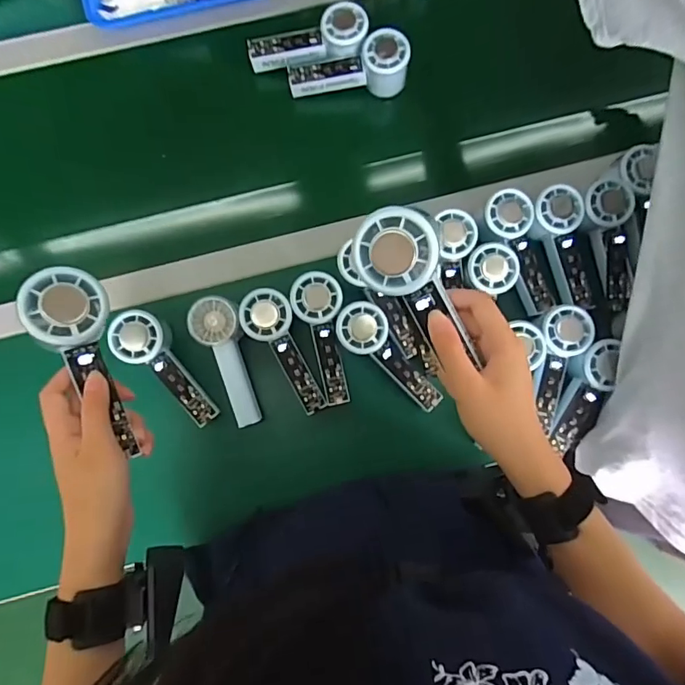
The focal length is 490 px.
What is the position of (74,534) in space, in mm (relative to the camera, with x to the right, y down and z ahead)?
(-182, 130, 330)

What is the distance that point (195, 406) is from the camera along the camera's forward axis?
54.6 cm

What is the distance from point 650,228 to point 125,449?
49.7 centimetres

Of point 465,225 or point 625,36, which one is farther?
point 465,225

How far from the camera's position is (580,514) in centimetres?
32.2

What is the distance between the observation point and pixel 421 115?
32.35 inches

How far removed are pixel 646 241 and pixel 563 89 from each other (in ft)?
1.366

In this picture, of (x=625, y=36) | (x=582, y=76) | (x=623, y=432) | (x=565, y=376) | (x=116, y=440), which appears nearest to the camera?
(x=116, y=440)

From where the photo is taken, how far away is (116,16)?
0.622 m

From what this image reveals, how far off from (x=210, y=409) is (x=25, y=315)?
9.51 inches

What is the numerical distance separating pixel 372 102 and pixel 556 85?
31.4cm

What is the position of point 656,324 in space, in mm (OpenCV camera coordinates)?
(298, -17, 463)

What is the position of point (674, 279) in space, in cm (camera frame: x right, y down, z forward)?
(29.9, -5.7, 43.9)

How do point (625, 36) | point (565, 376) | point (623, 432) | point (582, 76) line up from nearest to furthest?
point (625, 36) → point (623, 432) → point (565, 376) → point (582, 76)

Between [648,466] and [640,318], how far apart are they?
14.7 cm

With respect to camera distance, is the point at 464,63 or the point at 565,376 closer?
the point at 565,376

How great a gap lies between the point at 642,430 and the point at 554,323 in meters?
0.139

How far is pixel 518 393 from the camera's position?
336 mm

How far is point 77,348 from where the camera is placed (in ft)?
1.185

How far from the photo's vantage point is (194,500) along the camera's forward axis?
0.600 metres

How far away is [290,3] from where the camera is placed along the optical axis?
652 mm

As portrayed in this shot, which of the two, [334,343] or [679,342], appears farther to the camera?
[334,343]

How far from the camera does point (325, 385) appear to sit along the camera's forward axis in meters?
0.554
